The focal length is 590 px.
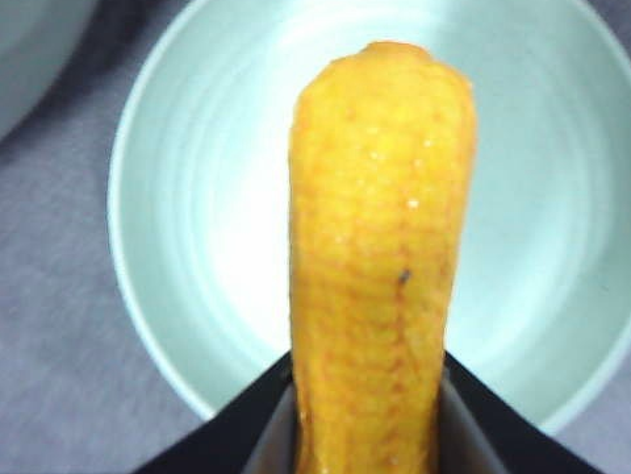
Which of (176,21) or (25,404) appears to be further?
(25,404)

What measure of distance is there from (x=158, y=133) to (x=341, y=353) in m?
0.14

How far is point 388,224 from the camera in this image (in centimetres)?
9.4

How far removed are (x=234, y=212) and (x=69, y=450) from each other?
0.12 meters

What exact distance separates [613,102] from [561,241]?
0.187ft

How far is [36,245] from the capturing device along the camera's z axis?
9.44 inches

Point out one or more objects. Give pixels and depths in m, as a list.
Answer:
- corn (381,269): 0.096 m
- plate (567,202): 0.233 m

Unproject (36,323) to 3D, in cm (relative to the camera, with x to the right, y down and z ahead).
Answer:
(-10.8, 3.4, 24.2)

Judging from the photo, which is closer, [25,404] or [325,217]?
[325,217]

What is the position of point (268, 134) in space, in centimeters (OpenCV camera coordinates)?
(-1.8, -3.9, 23.1)

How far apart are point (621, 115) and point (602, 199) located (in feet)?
0.11

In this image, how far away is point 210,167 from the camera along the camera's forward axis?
231mm

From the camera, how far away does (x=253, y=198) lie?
234 millimetres

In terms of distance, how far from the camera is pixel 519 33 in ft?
0.72

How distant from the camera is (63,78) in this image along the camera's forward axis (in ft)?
0.77

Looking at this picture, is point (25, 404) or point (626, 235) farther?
point (25, 404)

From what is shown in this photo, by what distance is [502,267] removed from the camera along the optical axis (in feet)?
0.78

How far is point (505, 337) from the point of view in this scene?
239 millimetres
